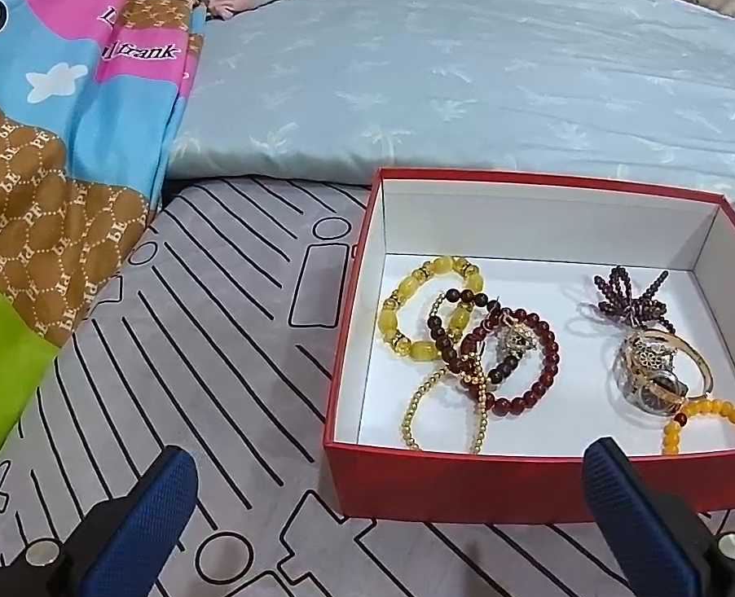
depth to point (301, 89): 17.8 inches
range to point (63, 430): 9.2 inches
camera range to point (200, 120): 16.4 inches
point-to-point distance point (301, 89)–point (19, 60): 11.2 inches
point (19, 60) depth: 13.6 inches
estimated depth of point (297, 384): 10.1 inches
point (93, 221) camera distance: 14.3 inches
